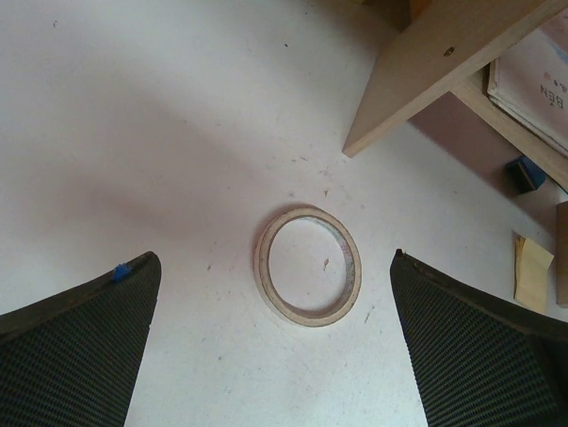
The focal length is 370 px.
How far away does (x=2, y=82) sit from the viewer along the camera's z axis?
23.0cm

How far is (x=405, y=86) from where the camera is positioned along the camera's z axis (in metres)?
0.302

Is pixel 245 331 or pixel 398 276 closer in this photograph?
pixel 398 276

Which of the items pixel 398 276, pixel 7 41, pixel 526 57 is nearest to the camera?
pixel 398 276

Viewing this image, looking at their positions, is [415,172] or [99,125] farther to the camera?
[415,172]

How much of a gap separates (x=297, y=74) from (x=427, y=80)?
12.7cm

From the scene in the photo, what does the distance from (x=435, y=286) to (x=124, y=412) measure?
103 millimetres

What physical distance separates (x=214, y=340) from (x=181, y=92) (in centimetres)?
18.6

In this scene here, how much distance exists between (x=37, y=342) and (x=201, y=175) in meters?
0.208

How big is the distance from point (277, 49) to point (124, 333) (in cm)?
30.6

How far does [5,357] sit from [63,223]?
179mm

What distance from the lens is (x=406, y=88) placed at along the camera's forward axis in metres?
0.298

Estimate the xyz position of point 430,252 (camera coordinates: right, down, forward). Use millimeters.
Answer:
(142, 38, 361)

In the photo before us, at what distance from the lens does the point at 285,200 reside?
302 millimetres

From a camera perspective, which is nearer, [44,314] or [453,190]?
[44,314]

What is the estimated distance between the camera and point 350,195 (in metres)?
0.335

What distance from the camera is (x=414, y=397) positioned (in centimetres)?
30.2

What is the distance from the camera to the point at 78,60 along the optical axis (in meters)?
0.257

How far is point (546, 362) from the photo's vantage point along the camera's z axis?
6.3cm

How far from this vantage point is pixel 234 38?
32.8 centimetres

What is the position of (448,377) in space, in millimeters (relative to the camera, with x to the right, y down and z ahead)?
(44, 44, 99)

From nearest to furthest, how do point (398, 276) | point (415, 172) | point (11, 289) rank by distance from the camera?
1. point (398, 276)
2. point (11, 289)
3. point (415, 172)

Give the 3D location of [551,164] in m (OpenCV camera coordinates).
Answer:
(0.202, -0.037, 0.280)
